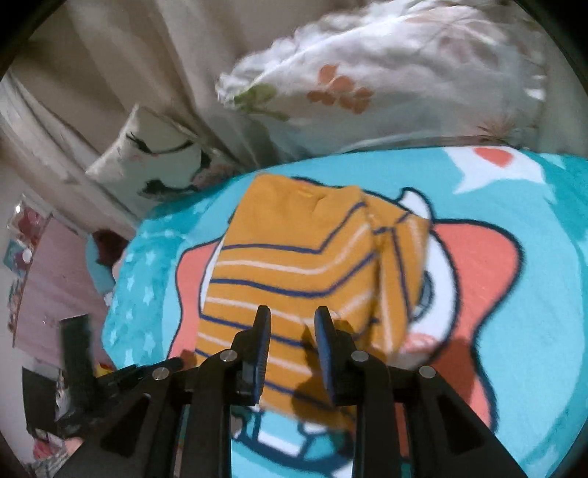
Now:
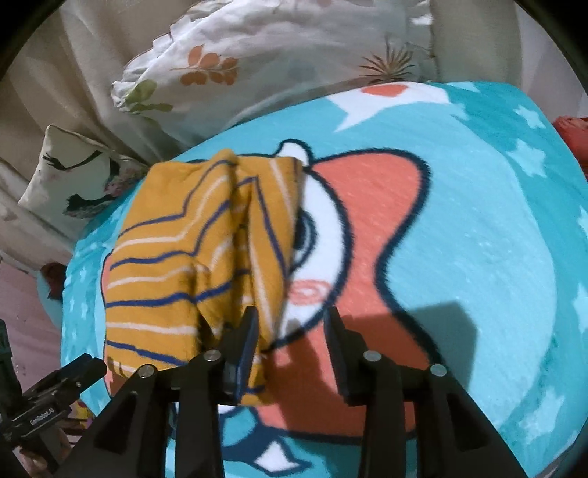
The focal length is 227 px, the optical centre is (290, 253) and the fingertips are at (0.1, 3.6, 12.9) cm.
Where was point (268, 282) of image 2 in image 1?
[395, 335]
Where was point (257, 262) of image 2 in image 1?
[388, 315]
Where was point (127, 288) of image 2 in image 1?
[246, 312]
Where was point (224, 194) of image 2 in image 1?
[369, 243]
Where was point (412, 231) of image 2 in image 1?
[502, 307]
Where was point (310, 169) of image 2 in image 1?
[432, 229]
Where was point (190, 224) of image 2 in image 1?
[330, 265]
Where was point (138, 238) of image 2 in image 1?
[260, 261]
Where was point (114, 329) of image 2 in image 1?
[214, 344]
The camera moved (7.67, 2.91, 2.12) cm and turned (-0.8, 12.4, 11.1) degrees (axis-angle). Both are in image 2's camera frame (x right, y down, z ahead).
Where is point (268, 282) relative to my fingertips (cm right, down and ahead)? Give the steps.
In image 1: (395, 335)
Lens distortion: too large to triangulate
Estimated depth ≈ 16.3 cm
Right of the camera = (x − centre x) × depth ÷ focal length = (268 − 290) × 16.3 ÷ 227 = -1.6 cm
Down from the camera = (y − centre y) × depth ÷ focal length = (282 − 253) × 16.3 ÷ 227 = 2.1 cm
From the fingertips = (right, down, depth) − fingertips = (-1.6, 2.1, 16.3) − (0.1, 3.6, 12.9) = (-1.7, -1.5, 3.4) cm
Between the fingers? no
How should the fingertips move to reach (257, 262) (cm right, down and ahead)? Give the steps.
In image 1: (388, 315)
Lens distortion: too large to triangulate
Estimated depth ≈ 16.8 cm
Right of the camera = (x − centre x) × depth ÷ focal length = (257 − 290) × 16.8 ÷ 227 = -2.4 cm
Down from the camera = (y − centre y) × depth ÷ focal length = (262 − 253) × 16.8 ÷ 227 = 0.7 cm
From the fingertips = (right, down, depth) − fingertips = (-2.4, 0.7, 16.8) − (0.1, 3.6, 12.9) = (-2.5, -2.9, 3.9) cm
Between the fingers? no
